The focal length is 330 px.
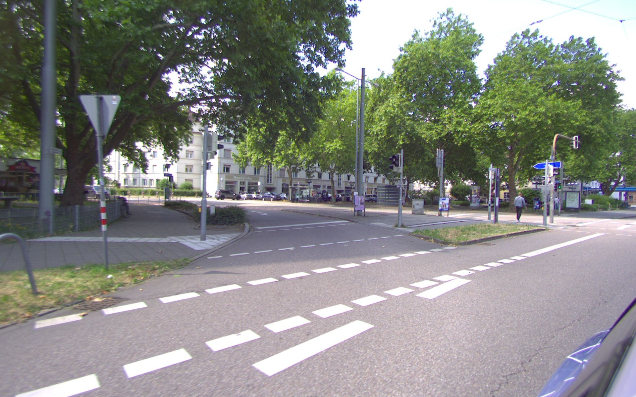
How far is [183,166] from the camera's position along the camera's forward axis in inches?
2758

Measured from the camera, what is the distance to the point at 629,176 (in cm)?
5718

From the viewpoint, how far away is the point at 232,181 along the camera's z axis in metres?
67.7

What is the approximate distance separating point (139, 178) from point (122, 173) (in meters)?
6.71

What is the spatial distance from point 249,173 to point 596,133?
5627cm

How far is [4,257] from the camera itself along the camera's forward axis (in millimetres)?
6563

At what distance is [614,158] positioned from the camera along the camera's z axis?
2309 inches

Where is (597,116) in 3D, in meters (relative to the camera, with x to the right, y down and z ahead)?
(26.92, -7.18, 31.24)

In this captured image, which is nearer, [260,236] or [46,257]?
[46,257]

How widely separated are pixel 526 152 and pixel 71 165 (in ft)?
147

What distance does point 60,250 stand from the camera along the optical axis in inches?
302

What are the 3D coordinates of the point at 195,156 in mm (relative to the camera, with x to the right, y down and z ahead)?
(-25761, -8060, 71606)

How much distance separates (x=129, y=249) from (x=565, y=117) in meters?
33.1

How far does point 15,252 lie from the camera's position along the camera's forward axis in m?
7.12

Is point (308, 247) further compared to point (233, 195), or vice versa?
point (233, 195)

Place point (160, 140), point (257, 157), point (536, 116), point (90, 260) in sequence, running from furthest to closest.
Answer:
point (257, 157) → point (536, 116) → point (160, 140) → point (90, 260)

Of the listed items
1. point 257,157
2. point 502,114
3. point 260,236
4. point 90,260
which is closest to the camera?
point 90,260

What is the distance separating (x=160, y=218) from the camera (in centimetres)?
1822

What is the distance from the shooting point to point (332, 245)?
955cm

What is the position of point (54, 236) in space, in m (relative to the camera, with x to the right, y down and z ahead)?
(-7.58, 1.19, 9.63)

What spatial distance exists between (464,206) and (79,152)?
1656 inches

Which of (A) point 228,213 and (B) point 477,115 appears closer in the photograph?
(A) point 228,213

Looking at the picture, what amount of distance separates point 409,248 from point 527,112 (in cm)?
2604
